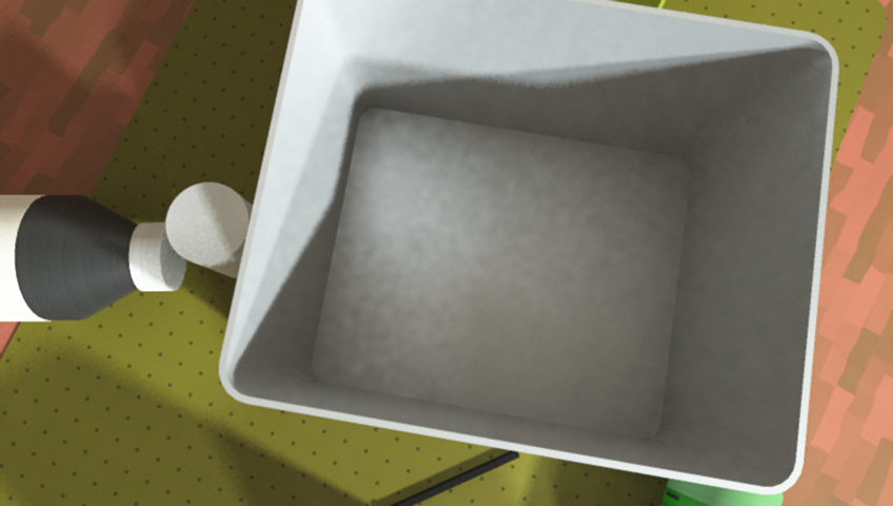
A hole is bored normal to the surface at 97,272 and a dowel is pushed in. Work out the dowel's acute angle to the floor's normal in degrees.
39°
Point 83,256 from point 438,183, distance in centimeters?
15.8 centimetres
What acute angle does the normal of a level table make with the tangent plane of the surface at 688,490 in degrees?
33°
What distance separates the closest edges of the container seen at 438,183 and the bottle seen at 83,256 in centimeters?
5.9 centimetres
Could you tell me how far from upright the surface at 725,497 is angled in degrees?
71°
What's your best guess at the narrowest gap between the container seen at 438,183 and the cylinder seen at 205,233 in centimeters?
2.5 centimetres
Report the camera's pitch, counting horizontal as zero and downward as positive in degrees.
81°
